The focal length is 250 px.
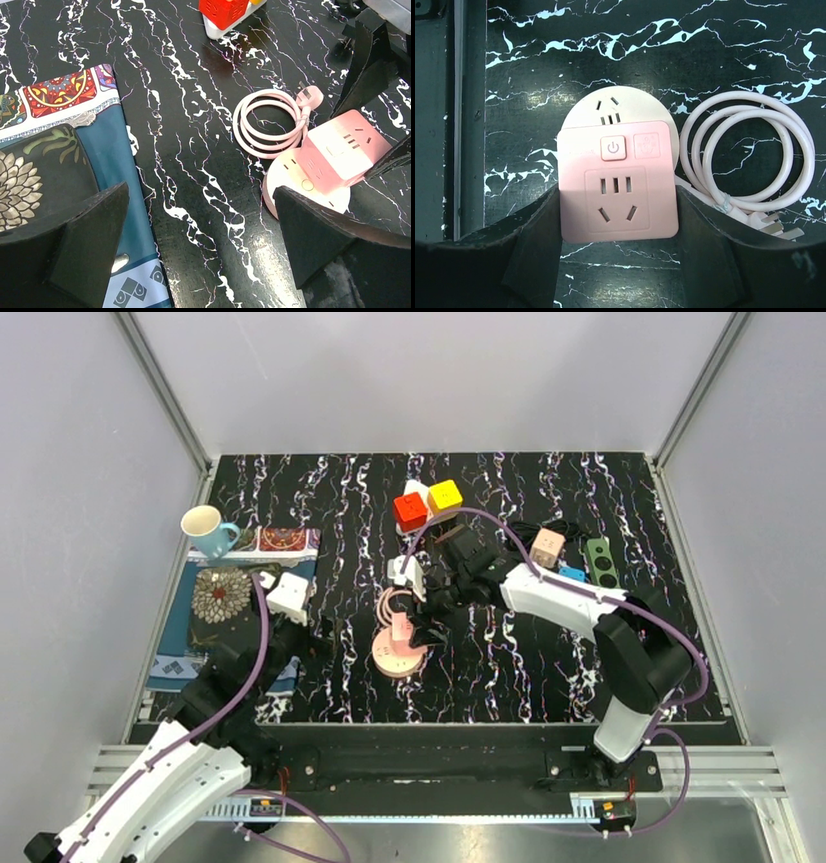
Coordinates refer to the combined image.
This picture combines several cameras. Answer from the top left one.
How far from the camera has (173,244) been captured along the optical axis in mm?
308

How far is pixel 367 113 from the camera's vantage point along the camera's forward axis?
1.215ft

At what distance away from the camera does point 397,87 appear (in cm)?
38.7

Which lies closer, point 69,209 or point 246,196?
point 69,209

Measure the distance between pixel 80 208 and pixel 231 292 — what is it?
244 millimetres

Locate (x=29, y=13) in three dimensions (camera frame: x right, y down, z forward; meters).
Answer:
(-0.345, -0.279, 0.485)

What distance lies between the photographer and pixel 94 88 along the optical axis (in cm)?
39.8

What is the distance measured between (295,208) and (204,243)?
210 millimetres

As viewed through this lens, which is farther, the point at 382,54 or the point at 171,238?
the point at 171,238

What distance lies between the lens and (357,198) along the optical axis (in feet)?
1.058

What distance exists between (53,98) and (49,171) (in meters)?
0.129

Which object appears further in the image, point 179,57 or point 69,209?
point 179,57

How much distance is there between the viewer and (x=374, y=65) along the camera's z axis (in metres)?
0.211

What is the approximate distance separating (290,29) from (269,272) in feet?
1.319

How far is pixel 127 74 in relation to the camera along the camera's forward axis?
0.416 m

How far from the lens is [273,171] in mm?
310

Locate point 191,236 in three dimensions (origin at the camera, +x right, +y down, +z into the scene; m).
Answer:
(-0.019, 0.100, 0.312)

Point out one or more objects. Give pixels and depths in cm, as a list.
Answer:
- cube (340, 151): 23.6 cm
